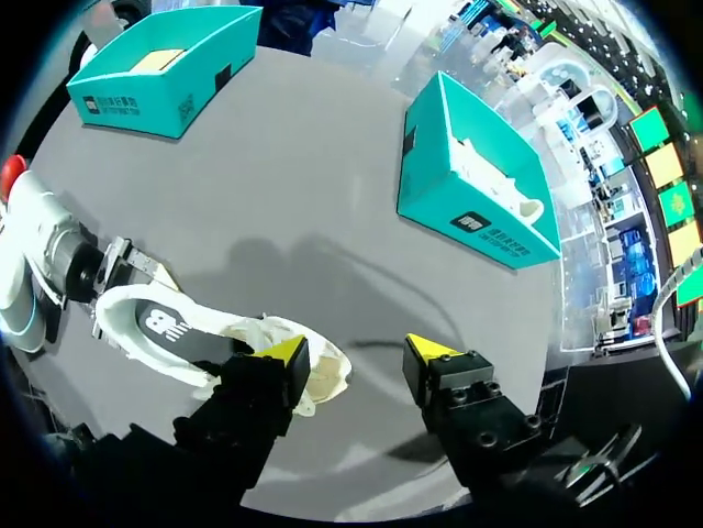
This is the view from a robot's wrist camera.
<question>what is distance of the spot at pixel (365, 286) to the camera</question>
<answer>Depth: 33.1 cm.</answer>
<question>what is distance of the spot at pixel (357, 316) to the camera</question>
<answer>Depth: 31.7 cm.</answer>
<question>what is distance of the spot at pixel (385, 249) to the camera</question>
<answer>Depth: 35.7 cm.</answer>
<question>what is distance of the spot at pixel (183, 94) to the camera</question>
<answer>Depth: 21.5 cm.</answer>
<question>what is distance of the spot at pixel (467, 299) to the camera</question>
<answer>Depth: 39.9 cm.</answer>
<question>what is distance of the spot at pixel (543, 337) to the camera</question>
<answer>Depth: 49.9 cm.</answer>
